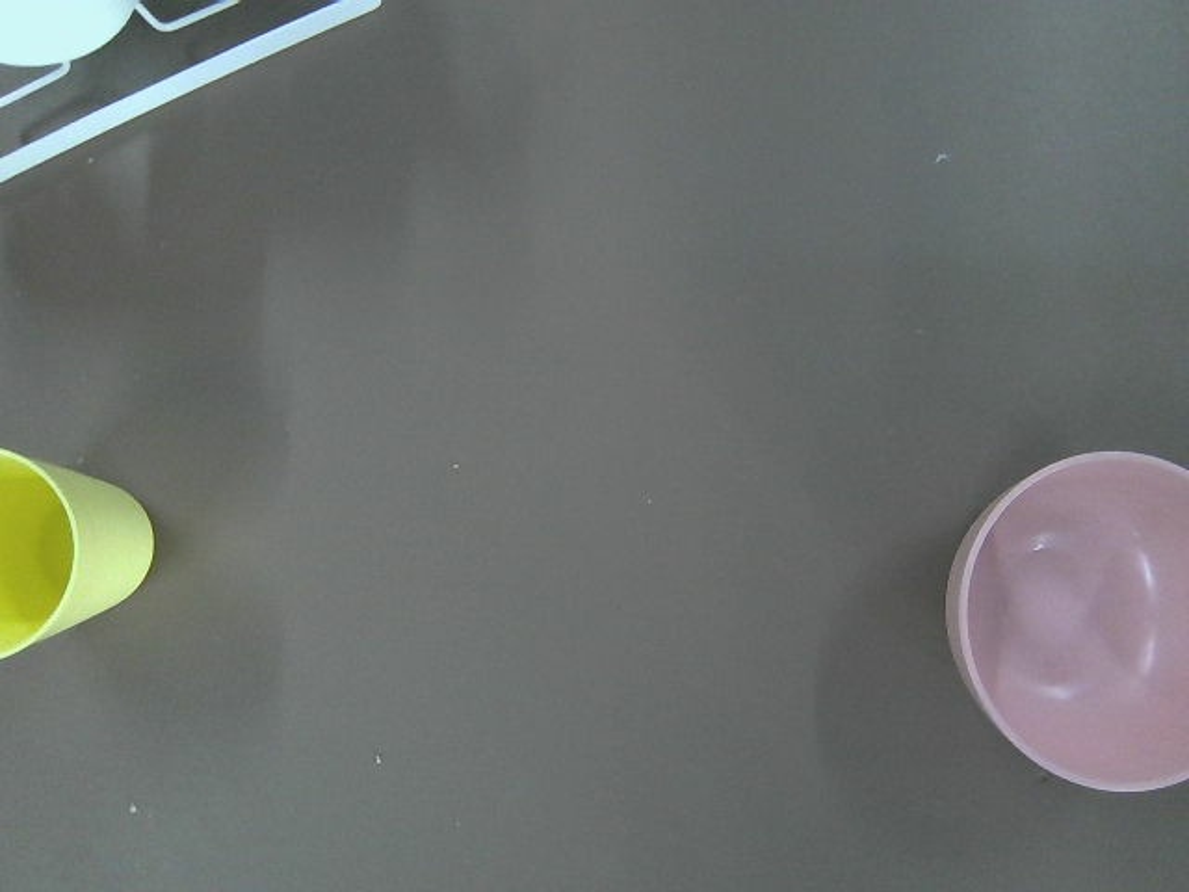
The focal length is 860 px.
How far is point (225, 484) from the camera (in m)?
0.389
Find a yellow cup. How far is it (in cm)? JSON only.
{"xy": [77, 537], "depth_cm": 30.7}
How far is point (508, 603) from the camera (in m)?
0.390
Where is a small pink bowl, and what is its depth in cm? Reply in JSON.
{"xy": [1067, 599], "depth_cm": 40.1}
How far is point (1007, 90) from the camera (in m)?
0.416
